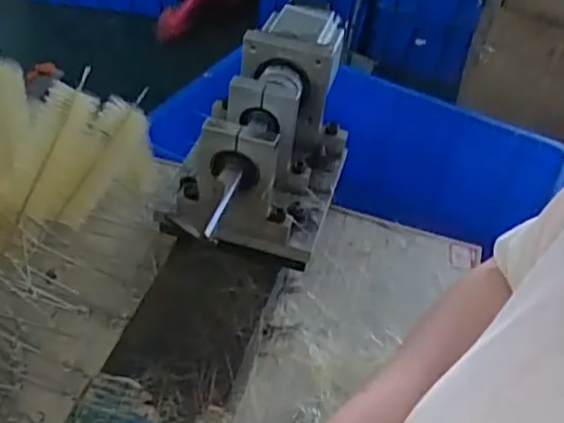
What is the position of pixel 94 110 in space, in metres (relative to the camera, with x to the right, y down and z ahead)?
(-0.162, -0.087, 0.577)

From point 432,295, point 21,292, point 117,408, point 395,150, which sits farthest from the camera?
point 395,150

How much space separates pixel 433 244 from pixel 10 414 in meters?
0.45

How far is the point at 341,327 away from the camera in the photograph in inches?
24.51

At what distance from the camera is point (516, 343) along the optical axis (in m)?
0.27

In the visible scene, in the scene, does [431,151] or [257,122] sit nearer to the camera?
[257,122]

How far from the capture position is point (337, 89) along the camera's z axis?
1.02 m

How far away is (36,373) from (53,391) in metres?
0.02

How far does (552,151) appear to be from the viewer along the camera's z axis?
114.7 cm

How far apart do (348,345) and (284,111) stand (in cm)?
21.6

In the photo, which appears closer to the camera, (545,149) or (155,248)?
(155,248)

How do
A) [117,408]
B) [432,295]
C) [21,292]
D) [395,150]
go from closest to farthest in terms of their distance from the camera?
[117,408] < [21,292] < [432,295] < [395,150]

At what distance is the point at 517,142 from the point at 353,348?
675mm

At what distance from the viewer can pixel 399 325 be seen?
635 mm

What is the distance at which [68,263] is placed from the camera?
605mm

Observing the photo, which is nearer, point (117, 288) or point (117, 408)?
point (117, 408)

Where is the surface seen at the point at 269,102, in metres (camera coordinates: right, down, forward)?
(-0.011, -0.094, 0.576)

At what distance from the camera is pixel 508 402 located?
0.26 m

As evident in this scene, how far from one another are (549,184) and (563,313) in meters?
0.99

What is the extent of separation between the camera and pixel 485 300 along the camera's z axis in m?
0.41

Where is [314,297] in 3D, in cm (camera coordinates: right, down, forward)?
(3.1, 8.2, 64.2)

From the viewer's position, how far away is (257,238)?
582mm

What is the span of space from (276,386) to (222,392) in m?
0.07
